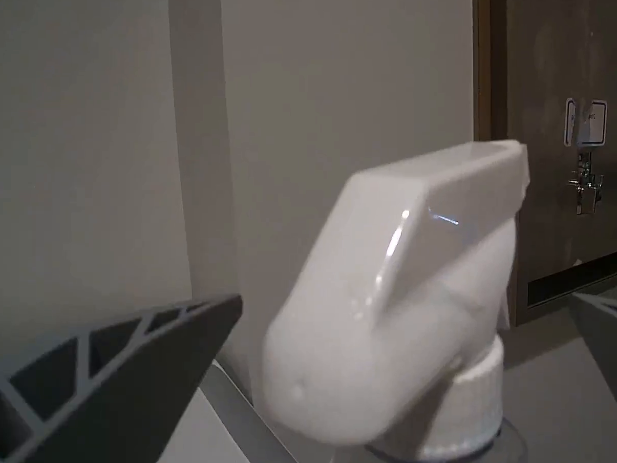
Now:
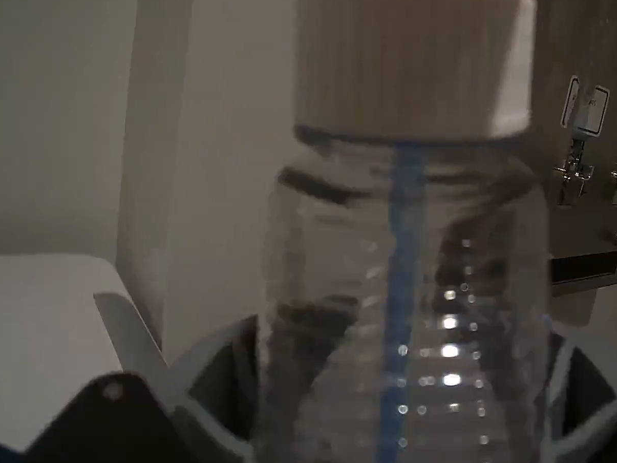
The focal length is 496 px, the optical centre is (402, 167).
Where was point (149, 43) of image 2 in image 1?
[195, 147]
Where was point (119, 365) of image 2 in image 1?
[223, 425]
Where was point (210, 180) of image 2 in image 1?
[270, 260]
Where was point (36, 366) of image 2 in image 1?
hidden
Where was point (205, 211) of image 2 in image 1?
[270, 286]
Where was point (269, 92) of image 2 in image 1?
[304, 178]
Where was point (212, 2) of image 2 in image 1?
[244, 117]
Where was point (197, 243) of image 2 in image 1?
[268, 313]
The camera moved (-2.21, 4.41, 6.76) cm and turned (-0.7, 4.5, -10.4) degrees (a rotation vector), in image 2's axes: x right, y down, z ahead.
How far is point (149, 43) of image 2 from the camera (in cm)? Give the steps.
Match in image 1: (195, 147)
Lens distortion: too large to triangulate
Depth ≈ 45.3 cm
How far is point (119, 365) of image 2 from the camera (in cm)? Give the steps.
Match in image 1: (223, 425)
Lens distortion: too large to triangulate
Depth ≈ 34.5 cm
